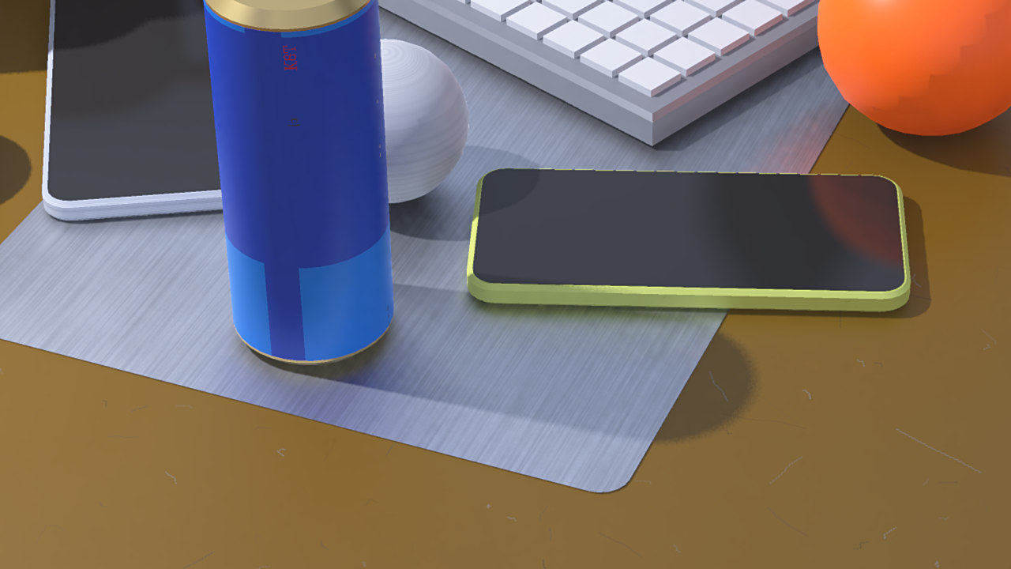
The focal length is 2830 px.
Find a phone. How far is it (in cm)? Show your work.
Location: (689, 240)
Edge pixels: (471, 234), (906, 244)
Size in pixels = √((906 - 471)² + (244 - 234)²) = 435 px
Physical size ≈ 14.7 cm
Depth = focal length · physical size / size in pixels = 2830 · 14.7 / 435 = 95.6 cm
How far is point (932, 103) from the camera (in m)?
0.985
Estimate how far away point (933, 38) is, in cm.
97.3
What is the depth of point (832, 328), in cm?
93.3
